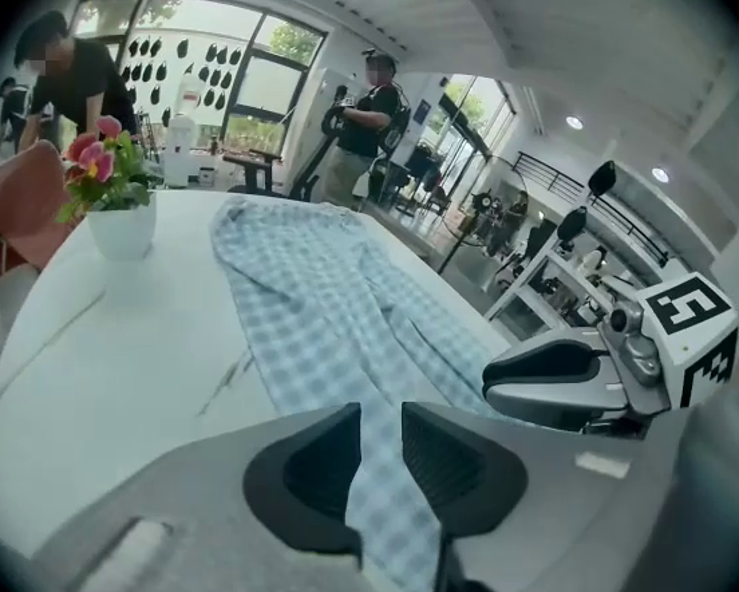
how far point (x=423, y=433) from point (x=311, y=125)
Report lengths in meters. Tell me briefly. The distance of point (x=423, y=433) from point (x=311, y=125) is about 3.2 m.
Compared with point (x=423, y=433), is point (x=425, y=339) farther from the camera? yes
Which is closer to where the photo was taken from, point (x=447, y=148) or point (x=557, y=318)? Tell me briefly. Of point (x=447, y=148) and point (x=557, y=318), the one in front from the camera's view is point (x=557, y=318).
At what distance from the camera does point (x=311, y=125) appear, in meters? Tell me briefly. From where the picture was taken, point (x=311, y=125) is about 2.2 m away.
